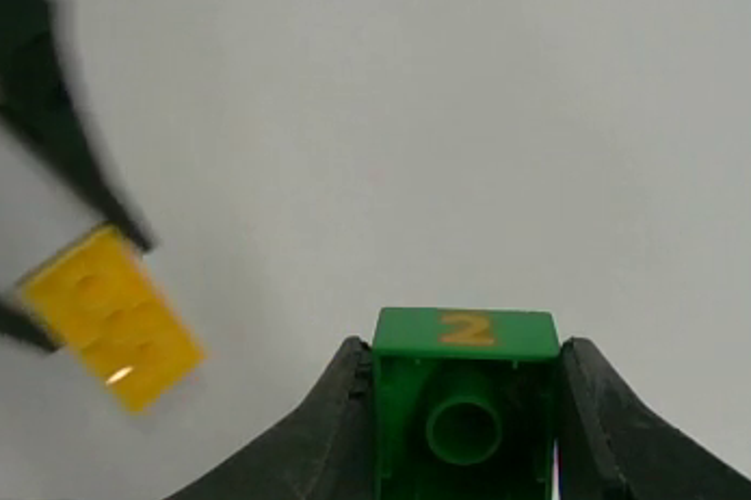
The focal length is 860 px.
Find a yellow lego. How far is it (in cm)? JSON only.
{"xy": [94, 295], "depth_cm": 26.8}
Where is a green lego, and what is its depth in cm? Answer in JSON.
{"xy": [451, 366], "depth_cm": 12.9}
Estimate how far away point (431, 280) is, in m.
0.399
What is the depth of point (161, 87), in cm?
40.3
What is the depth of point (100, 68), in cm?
40.0
